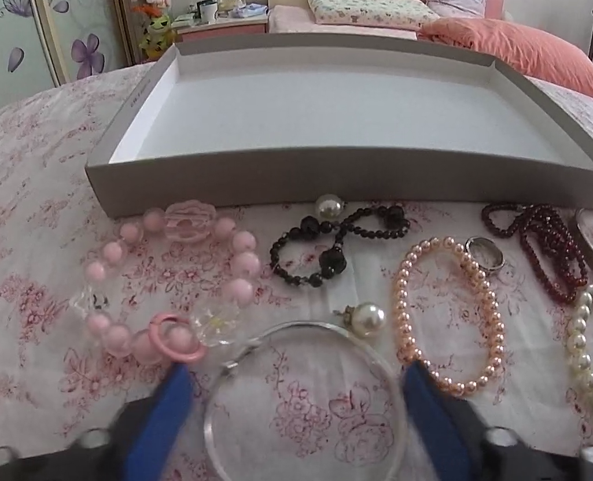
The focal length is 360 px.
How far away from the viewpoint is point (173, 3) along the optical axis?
1.65 meters

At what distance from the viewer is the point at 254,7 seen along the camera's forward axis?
164.2 cm

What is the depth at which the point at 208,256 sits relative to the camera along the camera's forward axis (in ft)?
0.51

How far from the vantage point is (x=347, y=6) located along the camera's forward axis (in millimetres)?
1443

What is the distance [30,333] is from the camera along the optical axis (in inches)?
4.93

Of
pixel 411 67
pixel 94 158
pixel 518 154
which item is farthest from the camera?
pixel 411 67

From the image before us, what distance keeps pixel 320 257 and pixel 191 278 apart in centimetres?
5.5

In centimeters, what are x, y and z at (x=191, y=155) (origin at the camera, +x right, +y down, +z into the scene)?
(-4.5, -3.7, 14.7)

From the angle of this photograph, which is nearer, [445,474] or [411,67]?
[445,474]

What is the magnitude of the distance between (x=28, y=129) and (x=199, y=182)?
26.5 centimetres

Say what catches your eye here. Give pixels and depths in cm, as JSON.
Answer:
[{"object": "grey tray", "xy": [357, 185], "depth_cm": 16.7}]

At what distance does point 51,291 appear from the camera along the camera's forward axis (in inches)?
5.55

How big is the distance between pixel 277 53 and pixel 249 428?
0.30 m

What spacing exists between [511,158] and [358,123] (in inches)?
4.23

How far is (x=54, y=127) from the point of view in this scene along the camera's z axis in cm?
26.1

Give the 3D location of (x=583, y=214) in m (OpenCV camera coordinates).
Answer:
(0.190, -0.024, 0.180)

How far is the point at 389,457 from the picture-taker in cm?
9.6

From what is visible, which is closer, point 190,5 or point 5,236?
point 5,236
